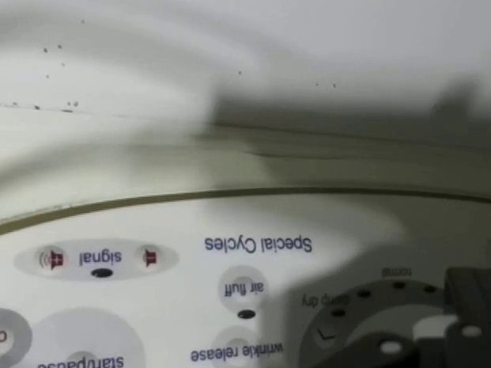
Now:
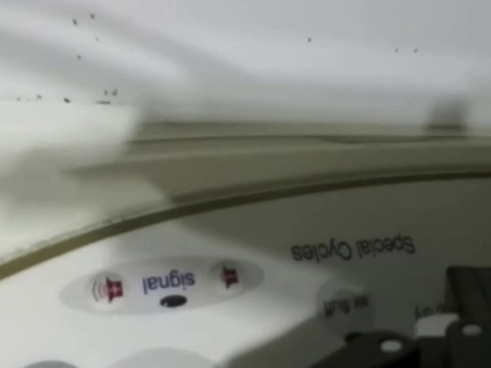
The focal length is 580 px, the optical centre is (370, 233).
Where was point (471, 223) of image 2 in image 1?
[367, 231]
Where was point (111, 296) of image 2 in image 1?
[53, 264]
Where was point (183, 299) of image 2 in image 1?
[110, 272]
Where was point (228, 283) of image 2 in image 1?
[148, 263]
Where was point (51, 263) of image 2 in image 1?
[10, 236]
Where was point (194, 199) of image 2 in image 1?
[131, 194]
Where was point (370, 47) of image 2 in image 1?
[293, 81]
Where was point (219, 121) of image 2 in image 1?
[162, 130]
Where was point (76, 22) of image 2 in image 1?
[46, 51]
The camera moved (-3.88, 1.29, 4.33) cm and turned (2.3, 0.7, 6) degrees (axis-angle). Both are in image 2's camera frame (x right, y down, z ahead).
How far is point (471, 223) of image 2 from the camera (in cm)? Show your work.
Same point in image 1: (367, 231)
Lens distortion: small
Corrected for the turn = (367, 231) rotated by (-2.3, -0.7, -6) degrees = (361, 255)
Disparity in x = 361 − 471 = -110 px
Pixels from centre = 361 − 370 = -9 px
Depth = (focal length × move right − pixels from centre × move ahead) ÷ disparity = (580 × (-3.88) − (-9) × 4.33) ÷ (-110) = (-2250.4 − (-38.97)) ÷ (-110) = -2211.43 ÷ (-110) = 20.1 cm
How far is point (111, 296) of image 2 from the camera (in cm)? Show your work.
Same point in image 1: (53, 264)
Lens distortion: small
Corrected for the turn = (53, 264) rotated by (-2.3, -0.7, -6) degrees = (49, 321)
Disparity in x = 49 − 111 = -62 px
Pixels from centre = 49 − 370 = -321 px
Depth = (focal length × move right − pixels from centre × move ahead) ÷ disparity = (580 × (-3.88) − (-321) × 4.33) ÷ (-62) = (-2250.4 − (-1389.93)) ÷ (-62) = -860.47 ÷ (-62) = 13.9 cm
